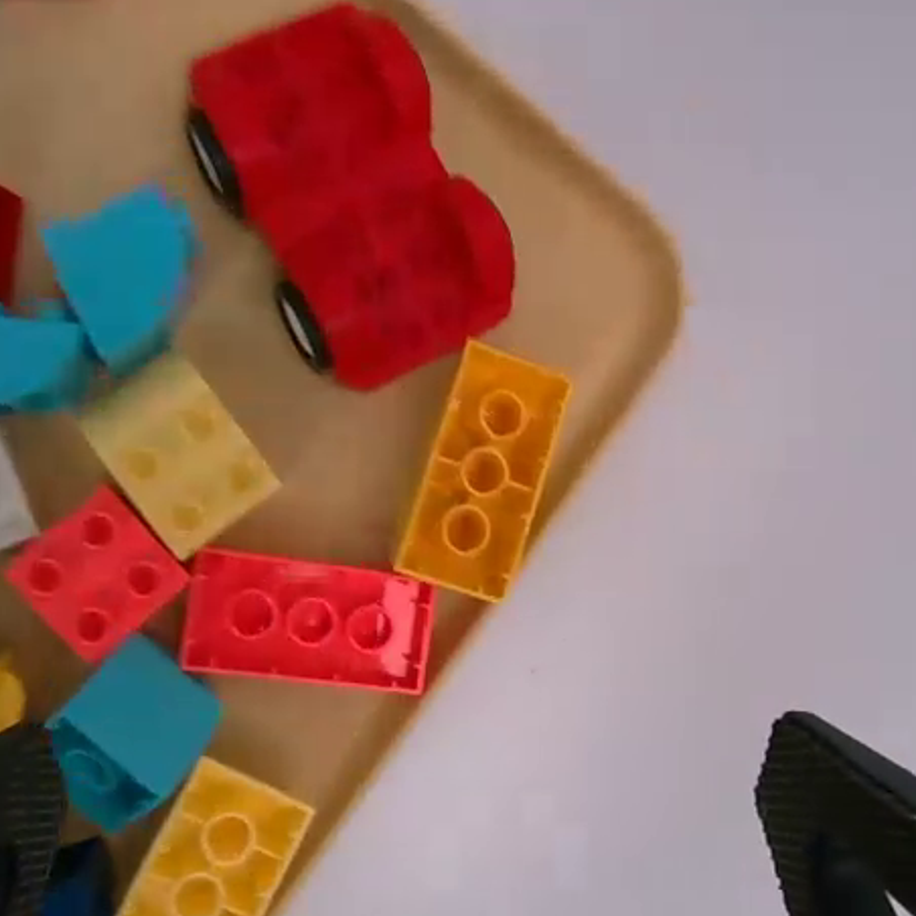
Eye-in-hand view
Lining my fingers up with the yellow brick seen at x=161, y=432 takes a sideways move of 0.062 metres to the left.
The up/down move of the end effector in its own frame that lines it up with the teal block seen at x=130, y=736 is 0.065 metres down.
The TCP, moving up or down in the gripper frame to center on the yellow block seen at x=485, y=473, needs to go 0.021 metres down.
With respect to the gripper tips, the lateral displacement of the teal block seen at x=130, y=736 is 0.067 metres to the left.
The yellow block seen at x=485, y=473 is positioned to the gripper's right.
